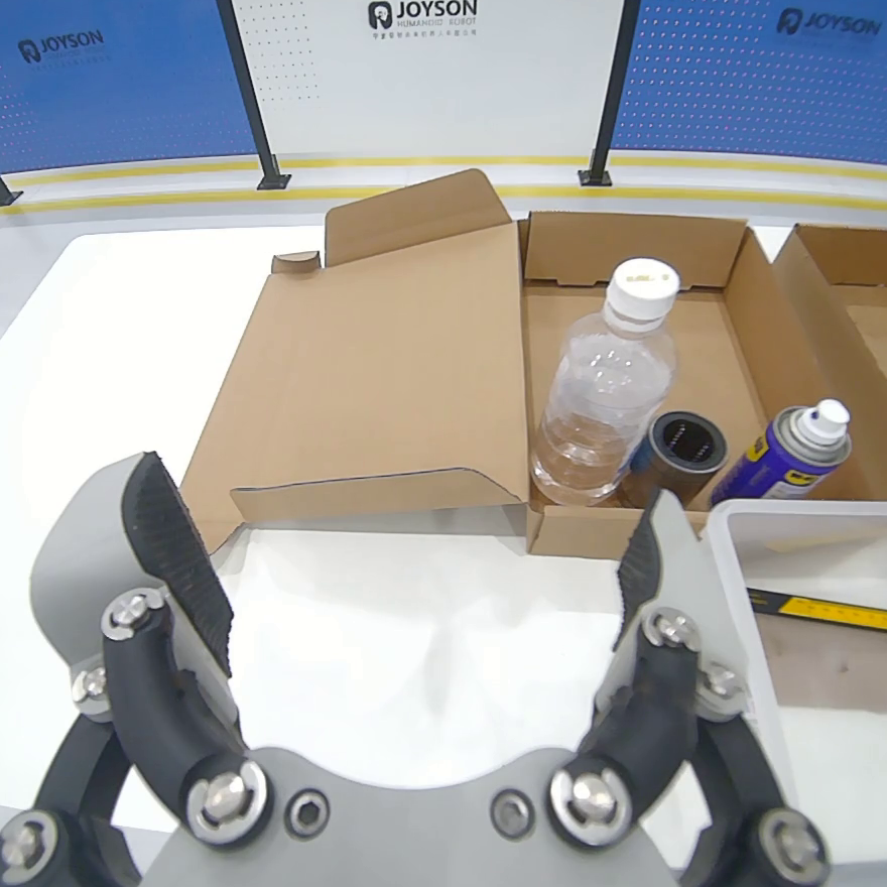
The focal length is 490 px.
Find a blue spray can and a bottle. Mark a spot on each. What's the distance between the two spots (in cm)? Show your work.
Blue spray can: at (802, 446), depth ≈ 27.2 cm
Bottle: at (614, 379), depth ≈ 25.8 cm
Offset in the image plane ≈ 12.3 cm
Depth offset = 27.2 − 25.8 = 1.4 cm
Total distance = √(offset in the image plane² + depth offset²) = √(12.3² + 1.4²) = 12.4 cm
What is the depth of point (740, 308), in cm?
44.7
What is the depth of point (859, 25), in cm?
155.3
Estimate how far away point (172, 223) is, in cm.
209.3
